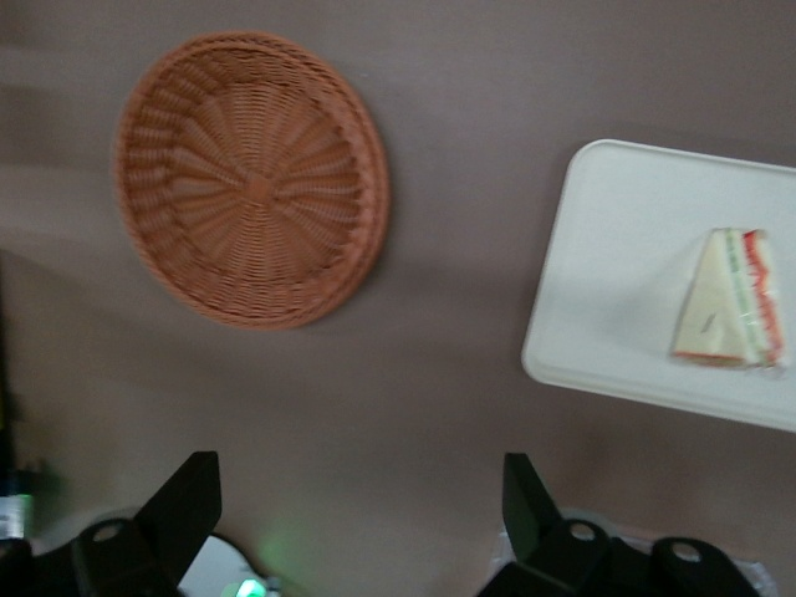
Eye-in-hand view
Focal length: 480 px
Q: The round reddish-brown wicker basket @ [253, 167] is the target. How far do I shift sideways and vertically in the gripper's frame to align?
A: The gripper should go 14.7 cm left and 14.0 cm up.
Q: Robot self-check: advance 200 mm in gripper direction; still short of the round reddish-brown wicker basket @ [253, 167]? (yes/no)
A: yes
